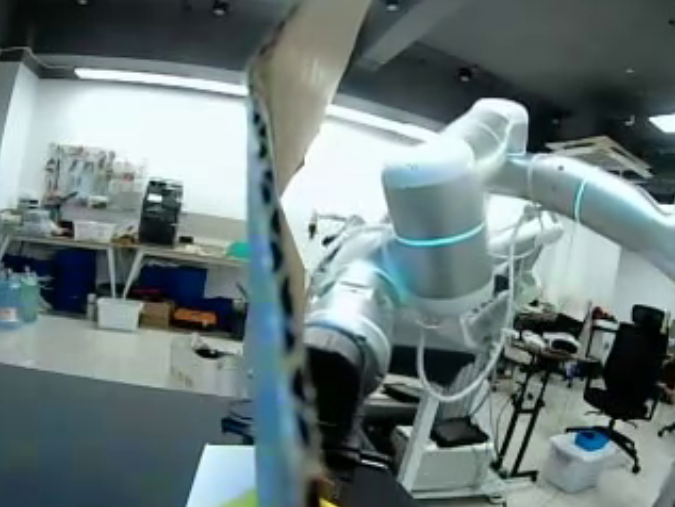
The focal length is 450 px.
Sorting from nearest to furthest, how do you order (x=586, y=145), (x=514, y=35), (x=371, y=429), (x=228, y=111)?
(x=371, y=429)
(x=514, y=35)
(x=586, y=145)
(x=228, y=111)

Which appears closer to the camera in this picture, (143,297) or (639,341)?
(639,341)

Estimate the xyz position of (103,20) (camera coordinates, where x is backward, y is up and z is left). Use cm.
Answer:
(-383.0, 258.5, 232.0)

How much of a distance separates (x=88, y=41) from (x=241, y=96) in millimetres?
1784

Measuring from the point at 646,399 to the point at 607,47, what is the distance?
2890 millimetres

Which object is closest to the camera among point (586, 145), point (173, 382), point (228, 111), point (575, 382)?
point (173, 382)

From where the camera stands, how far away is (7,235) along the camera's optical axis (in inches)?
141.29

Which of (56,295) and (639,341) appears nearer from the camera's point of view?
(639,341)

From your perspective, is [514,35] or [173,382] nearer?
[173,382]

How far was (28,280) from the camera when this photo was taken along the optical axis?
307.8cm

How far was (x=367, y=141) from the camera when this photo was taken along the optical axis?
15.638 ft

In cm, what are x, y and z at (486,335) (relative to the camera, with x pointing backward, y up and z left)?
(-192.6, -34.8, -67.7)

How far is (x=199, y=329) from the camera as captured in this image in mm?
4056

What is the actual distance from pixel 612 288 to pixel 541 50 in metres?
3.078

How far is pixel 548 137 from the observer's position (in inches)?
195.33

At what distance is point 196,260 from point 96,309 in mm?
1047

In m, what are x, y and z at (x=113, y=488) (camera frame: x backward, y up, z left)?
(-0.343, -0.218, 0.209)

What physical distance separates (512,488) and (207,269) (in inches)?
132.01

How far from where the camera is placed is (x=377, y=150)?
479.0cm

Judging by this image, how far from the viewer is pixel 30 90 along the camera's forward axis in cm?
390.9

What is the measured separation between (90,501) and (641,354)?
11.778 ft

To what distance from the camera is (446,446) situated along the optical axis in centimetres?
169.7

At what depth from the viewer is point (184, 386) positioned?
7.403ft
